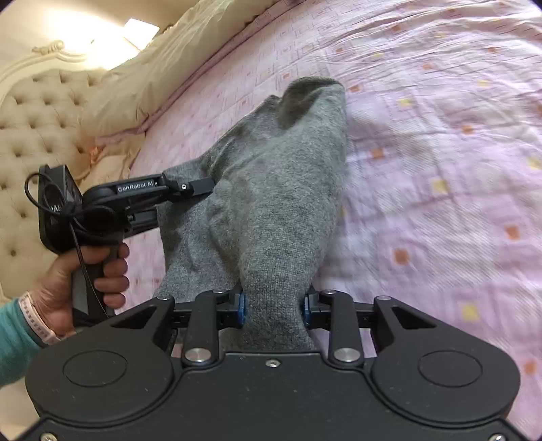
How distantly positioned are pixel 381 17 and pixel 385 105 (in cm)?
17.3

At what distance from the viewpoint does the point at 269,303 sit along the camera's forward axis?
112 millimetres

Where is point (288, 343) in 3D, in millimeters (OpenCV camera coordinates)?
(6, 55, 107)

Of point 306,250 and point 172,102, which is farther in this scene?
point 172,102

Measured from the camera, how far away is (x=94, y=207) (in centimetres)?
16.6

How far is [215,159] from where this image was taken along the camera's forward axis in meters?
0.270

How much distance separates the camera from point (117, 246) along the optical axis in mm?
204

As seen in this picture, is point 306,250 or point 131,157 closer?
point 306,250

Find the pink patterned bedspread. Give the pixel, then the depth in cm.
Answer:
(440,136), 15.1 cm

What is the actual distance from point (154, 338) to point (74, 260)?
0.187 meters

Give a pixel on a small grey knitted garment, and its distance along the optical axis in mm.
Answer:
(271, 189), 150 mm

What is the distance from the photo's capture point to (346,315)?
0.078 m

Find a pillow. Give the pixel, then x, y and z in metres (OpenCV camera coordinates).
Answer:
[142,74], at (-0.491, -0.551, 0.728)

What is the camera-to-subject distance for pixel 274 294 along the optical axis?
112 millimetres

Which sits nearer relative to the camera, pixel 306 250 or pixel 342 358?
pixel 342 358

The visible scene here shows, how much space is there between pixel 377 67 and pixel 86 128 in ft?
3.189

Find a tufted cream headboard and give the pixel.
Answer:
(30, 128)

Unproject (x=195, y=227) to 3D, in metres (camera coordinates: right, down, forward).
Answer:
(-0.076, 0.004, 0.233)

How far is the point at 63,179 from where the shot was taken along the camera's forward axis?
182 millimetres

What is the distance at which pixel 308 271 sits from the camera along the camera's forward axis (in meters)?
0.120

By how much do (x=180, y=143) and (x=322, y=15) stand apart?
361 millimetres
